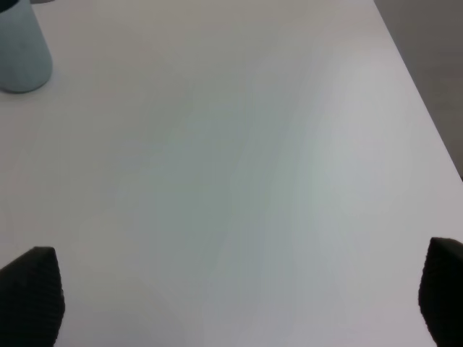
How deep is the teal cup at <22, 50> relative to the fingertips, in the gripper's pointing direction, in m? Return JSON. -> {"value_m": 0.374}
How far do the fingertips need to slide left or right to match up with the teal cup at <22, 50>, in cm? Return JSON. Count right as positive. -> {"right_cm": -20.5}
